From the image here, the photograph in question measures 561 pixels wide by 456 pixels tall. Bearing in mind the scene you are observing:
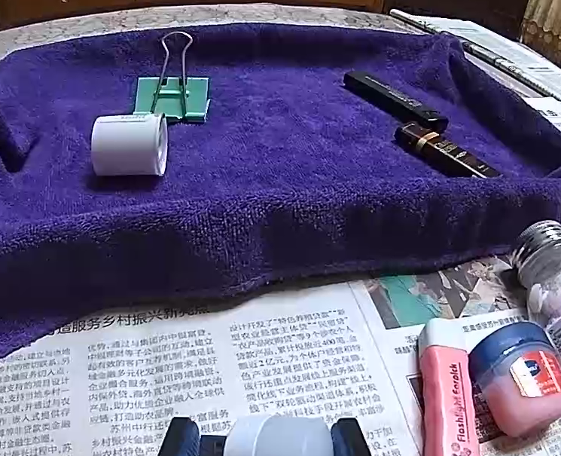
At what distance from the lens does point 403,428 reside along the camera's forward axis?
0.135 meters

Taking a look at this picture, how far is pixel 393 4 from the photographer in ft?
7.240

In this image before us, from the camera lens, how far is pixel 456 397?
0.436 feet

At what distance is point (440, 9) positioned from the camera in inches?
90.23

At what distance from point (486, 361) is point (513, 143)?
0.669ft

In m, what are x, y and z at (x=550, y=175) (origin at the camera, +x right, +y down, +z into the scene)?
(0.166, -0.040, 0.253)

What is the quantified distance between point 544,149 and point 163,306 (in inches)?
9.98

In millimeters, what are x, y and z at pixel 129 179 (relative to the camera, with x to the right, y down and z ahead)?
(-70, -25, 211)

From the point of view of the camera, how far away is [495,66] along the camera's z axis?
1.574ft

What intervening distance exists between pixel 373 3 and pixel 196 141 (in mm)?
2212

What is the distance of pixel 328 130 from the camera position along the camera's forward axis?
0.869ft

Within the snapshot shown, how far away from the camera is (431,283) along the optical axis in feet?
0.613

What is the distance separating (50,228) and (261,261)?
0.238ft

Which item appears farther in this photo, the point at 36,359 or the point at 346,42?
the point at 346,42

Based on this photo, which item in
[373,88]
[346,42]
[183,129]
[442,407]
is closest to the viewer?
[442,407]

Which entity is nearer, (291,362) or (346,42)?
(291,362)

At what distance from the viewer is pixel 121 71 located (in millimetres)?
290

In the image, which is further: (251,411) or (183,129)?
(183,129)

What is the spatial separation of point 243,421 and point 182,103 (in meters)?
0.195

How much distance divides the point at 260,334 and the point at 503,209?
120mm

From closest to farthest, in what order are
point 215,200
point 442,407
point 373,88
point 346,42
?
point 442,407, point 215,200, point 373,88, point 346,42

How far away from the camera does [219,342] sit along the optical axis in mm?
152

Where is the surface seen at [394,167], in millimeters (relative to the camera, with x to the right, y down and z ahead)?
(61, -34, 245)
